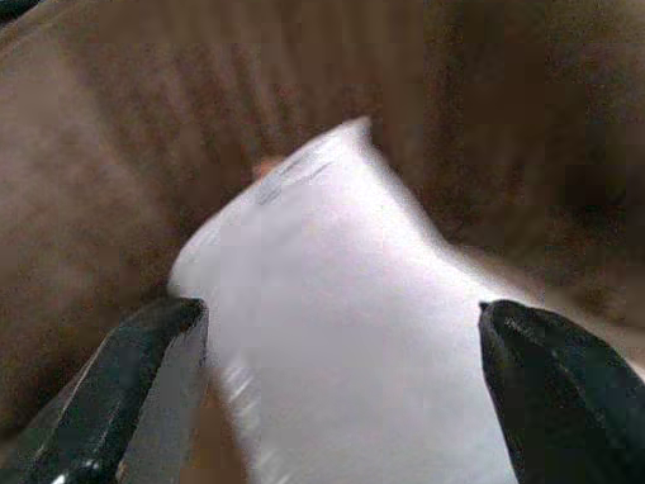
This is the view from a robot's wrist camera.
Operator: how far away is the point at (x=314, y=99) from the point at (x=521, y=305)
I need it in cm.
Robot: 48
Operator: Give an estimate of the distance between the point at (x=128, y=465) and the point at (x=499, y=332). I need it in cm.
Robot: 7
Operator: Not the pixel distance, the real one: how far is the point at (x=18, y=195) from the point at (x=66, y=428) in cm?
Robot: 54
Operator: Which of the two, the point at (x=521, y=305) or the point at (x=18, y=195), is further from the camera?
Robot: point at (x=18, y=195)
